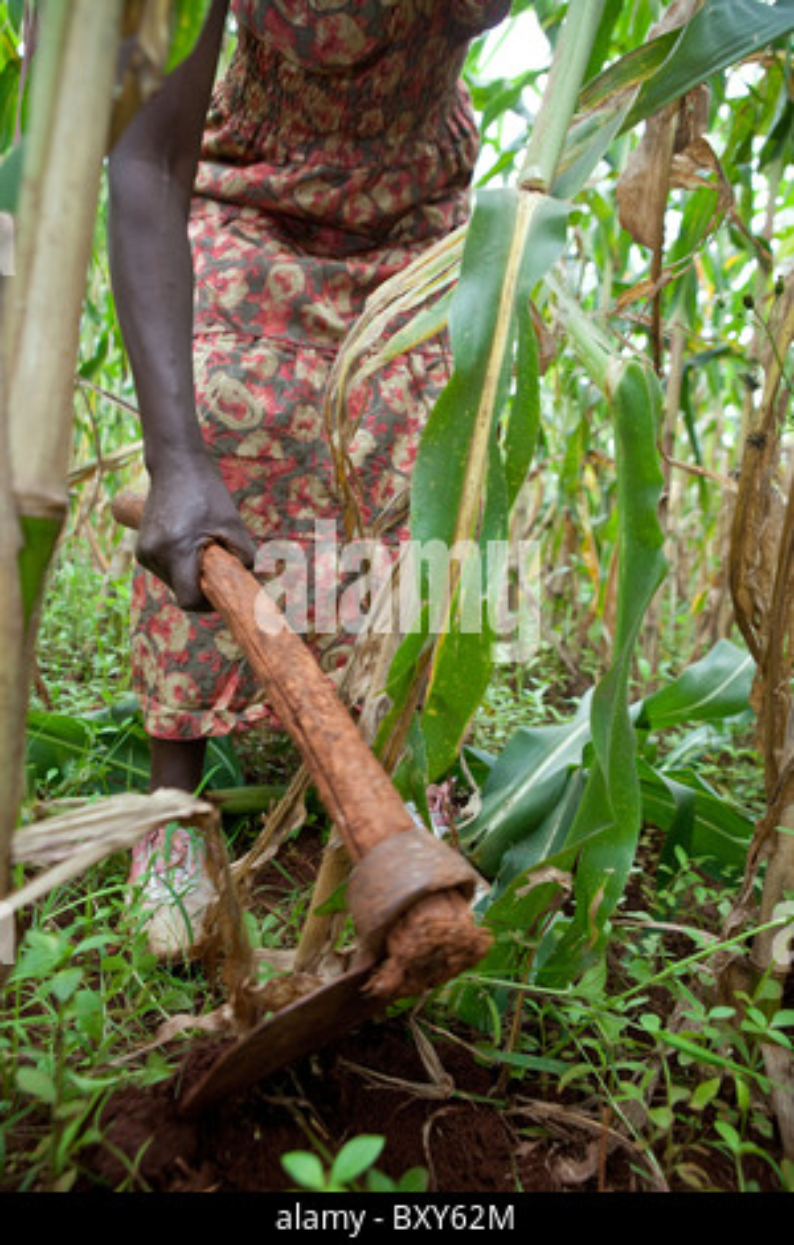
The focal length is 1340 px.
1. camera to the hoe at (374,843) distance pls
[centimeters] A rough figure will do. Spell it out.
Eighty-seven centimetres.
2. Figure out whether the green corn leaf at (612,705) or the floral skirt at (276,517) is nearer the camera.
The green corn leaf.
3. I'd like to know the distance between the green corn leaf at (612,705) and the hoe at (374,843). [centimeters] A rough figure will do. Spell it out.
Twenty-four centimetres.
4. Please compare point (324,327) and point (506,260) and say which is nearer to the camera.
Point (506,260).
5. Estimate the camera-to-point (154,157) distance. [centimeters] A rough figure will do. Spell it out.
One hundred twenty centimetres.
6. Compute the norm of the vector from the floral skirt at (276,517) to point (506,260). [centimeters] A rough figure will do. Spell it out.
Sixty-five centimetres.
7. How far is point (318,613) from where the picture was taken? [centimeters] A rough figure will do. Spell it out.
One hundred sixty-eight centimetres.
